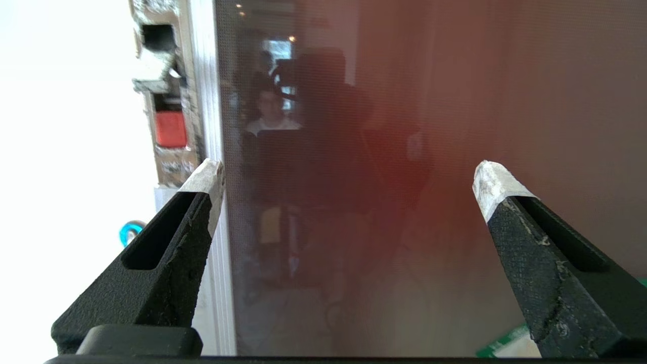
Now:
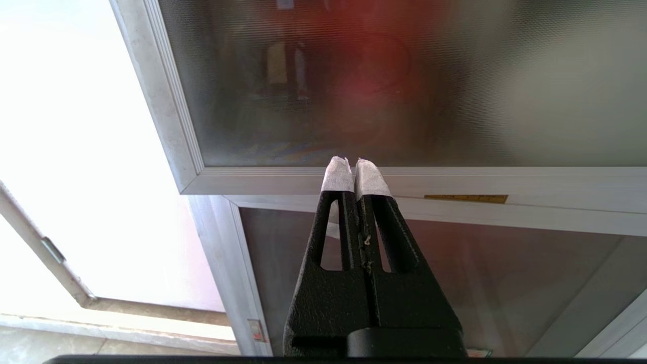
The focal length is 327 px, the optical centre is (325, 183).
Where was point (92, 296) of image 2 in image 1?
out of view
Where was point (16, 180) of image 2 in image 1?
out of view
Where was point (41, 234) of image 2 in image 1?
out of view
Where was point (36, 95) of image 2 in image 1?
out of view
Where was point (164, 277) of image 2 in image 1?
out of view
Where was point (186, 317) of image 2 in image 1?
out of view
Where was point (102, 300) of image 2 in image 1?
out of view
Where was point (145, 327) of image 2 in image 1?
out of view
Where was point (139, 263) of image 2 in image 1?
out of view
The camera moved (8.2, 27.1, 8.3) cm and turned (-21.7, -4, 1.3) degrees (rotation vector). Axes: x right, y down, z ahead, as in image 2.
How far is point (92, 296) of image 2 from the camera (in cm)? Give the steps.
In image 1: out of view, so can't triangulate
Estimated depth ~ 108.0 cm
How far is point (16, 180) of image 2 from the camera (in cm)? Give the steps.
In image 1: out of view, so can't triangulate
Estimated depth ~ 76.7 cm
